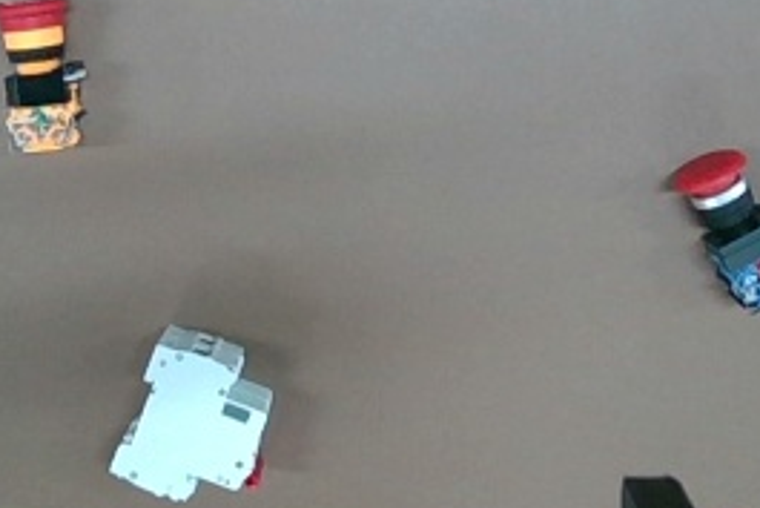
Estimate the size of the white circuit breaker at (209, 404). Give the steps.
Actual size ≈ 8.4 cm
Opposite edges: (174, 498), (233, 343)
Size in pixels = √((233 - 174)² + (498 - 343)²) = 166 px
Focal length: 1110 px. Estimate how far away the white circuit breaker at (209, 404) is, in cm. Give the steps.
Distance from the camera = focal length × actual size / size in pixels = 1110 × 8.4 / 166 = 56.2 cm
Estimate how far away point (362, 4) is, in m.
0.579
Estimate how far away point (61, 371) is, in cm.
59.9
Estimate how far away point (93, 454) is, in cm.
60.3
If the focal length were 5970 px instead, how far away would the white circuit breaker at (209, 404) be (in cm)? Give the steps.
Distance from the camera = focal length × actual size / size in pixels = 5970 × 8.4 / 166 = 302.1 cm
